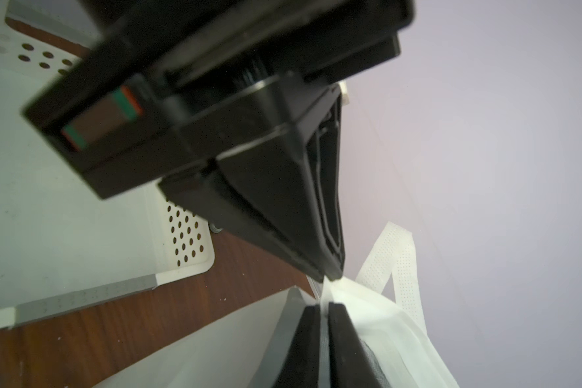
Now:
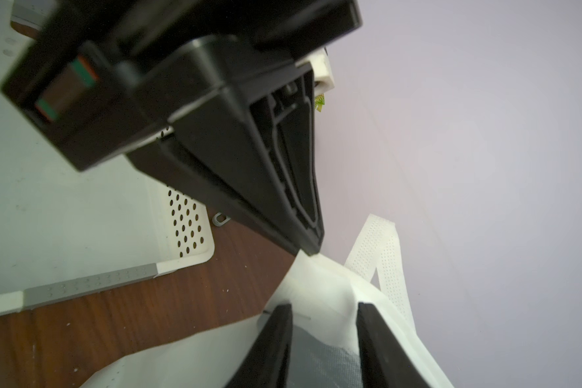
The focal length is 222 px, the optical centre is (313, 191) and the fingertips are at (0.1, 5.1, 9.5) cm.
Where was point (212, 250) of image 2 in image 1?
[212, 259]
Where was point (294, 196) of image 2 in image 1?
[325, 224]
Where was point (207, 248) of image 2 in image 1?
[207, 257]
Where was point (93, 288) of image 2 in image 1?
[90, 302]
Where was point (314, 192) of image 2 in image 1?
[337, 215]
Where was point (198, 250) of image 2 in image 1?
[198, 259]
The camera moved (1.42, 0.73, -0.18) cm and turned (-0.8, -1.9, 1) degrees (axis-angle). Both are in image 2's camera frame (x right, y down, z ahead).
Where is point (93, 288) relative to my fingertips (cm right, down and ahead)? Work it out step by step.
Match in image 1: (90, 302)
Lens distortion: small
With the camera's turn undone = (90, 302) rotated by (0.8, 1.9, -1) degrees = (108, 298)
Shift in x = 108 - 93 = 15 px
Pixels from centre = 108 - 313 = -205 px
Depth = (focal length · move right - pixels from centre · move ahead) / shift = (222 · 1.42 - (-205) · (-0.18)) / 15 = (315.24 - 36.9) / 15 = 278.34 / 15 = 18.6 cm
Right of the camera ≈ -18.6 cm
Down from the camera ≈ 7.6 cm
From the fingertips = (right, down, depth) - fingertips = (-18.6, 7.6, 18.6) - (0.1, 5.1, 9.5) = (-18.7, 2.5, 9.1) cm
Between the fingers? no
